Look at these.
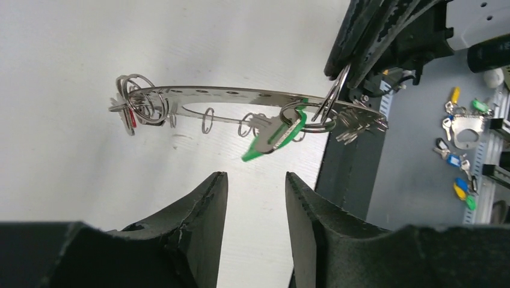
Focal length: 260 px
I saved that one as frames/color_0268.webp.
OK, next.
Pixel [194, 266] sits 0.07 metres from the camera.
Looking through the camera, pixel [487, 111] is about 0.67 metres away.
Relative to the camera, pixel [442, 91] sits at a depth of 0.59 metres.
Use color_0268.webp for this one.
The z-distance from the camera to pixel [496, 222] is 0.71 metres.
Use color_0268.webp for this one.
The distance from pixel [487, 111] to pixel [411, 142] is 0.31 metres.
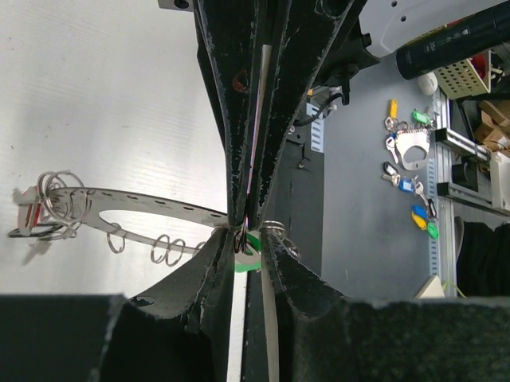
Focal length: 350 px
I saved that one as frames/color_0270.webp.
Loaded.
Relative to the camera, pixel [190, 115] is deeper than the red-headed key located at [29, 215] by 0.11 metres.
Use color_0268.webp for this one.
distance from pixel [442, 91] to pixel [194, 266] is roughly 0.70 metres
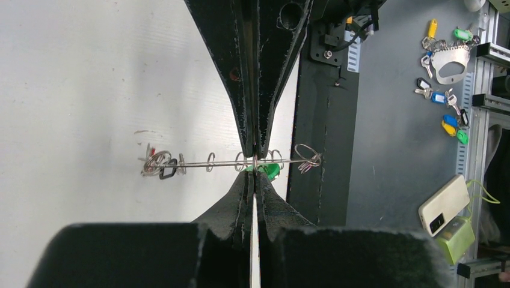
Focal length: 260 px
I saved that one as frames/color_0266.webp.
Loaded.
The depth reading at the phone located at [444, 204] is 0.60 metres.
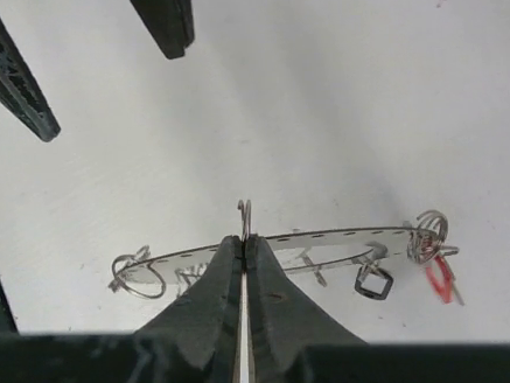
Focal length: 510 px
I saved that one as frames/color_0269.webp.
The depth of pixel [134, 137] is 0.40 metres.
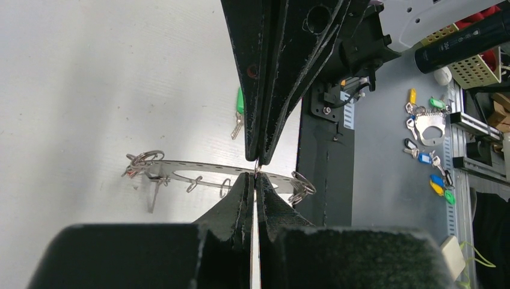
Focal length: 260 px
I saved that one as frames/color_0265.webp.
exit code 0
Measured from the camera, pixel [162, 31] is 0.36 metres away.
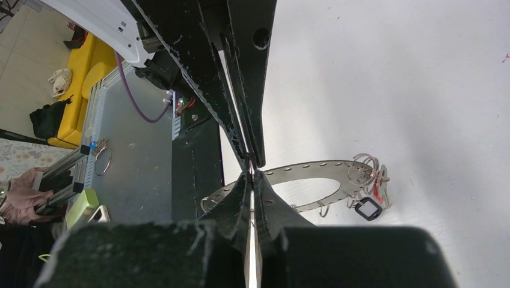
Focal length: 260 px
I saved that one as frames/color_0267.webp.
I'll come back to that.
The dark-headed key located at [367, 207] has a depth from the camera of 0.31 metres.
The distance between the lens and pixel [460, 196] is 0.27 metres.
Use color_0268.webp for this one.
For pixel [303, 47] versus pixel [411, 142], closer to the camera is pixel [303, 47].
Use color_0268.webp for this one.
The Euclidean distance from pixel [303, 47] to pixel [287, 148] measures 0.17 metres.
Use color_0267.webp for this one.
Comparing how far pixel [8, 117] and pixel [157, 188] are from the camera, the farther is pixel [8, 117].
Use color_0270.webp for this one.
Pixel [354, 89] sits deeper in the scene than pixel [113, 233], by 0.28 metres.
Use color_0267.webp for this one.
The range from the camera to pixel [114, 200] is 0.64 metres.
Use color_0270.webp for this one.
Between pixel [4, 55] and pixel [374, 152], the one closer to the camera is pixel [4, 55].
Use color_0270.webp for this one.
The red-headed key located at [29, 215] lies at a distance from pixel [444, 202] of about 0.80 metres.
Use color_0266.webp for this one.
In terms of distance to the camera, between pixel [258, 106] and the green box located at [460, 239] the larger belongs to the green box located at [460, 239].
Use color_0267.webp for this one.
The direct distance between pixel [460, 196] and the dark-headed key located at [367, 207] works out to 0.09 metres.
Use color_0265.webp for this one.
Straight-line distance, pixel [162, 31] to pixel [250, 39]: 0.31 metres.
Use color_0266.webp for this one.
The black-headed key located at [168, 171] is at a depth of 0.36 metres.
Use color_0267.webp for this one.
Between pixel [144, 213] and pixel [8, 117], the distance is 2.42 metres.
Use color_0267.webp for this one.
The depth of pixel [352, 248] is 0.03 metres.
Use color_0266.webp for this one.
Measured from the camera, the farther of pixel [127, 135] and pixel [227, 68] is pixel [127, 135].
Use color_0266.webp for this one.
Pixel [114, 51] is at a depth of 0.33 metres.
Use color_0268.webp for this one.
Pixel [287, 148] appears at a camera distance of 0.41 metres.
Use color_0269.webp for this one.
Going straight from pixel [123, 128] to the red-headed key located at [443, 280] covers 0.27 metres.
